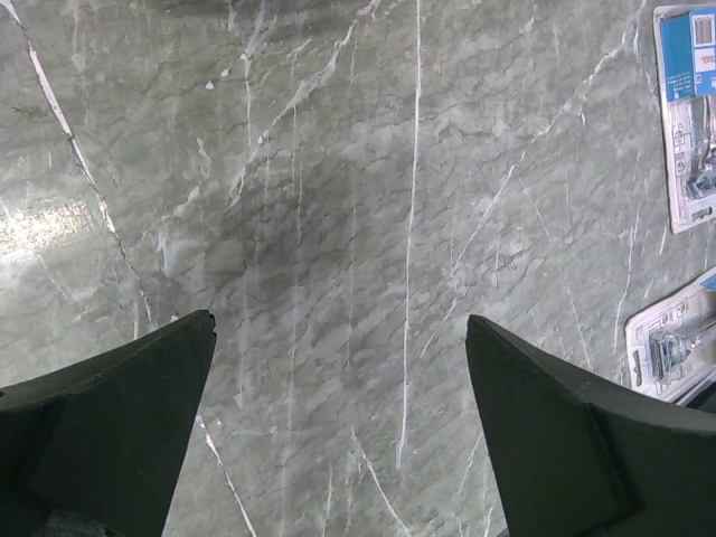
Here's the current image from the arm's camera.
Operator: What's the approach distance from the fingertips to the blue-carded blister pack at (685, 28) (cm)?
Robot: 30.7 cm.
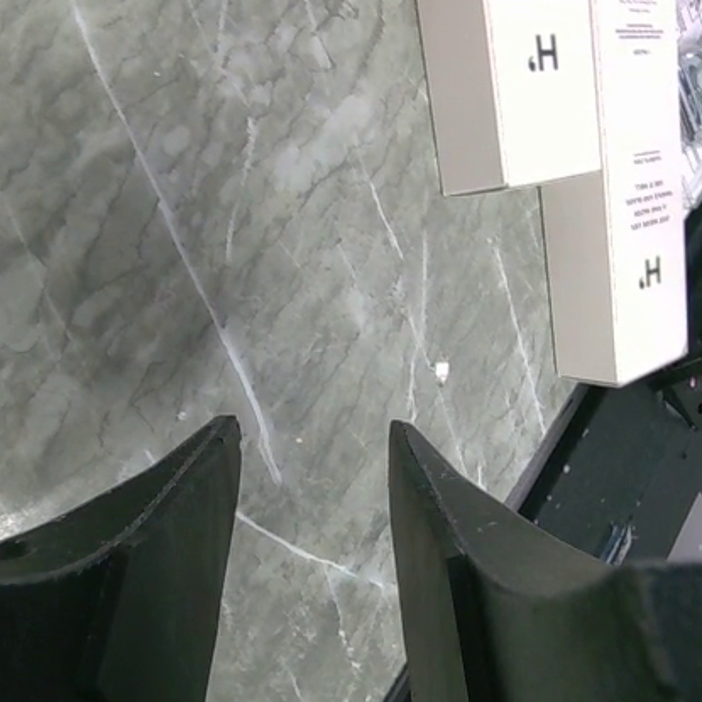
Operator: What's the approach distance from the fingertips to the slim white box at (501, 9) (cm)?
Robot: 15.0 cm.
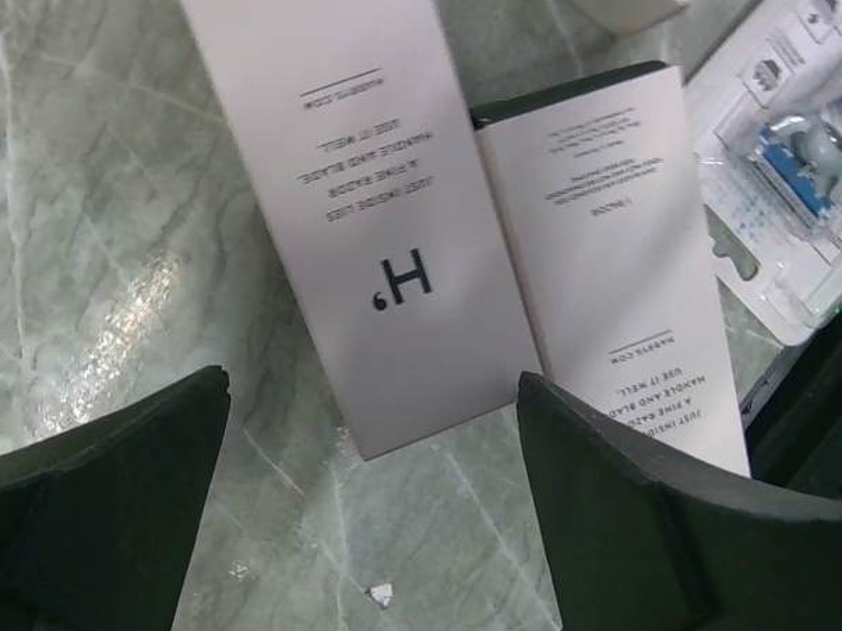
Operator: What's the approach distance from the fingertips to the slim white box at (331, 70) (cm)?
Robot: 4.6 cm.
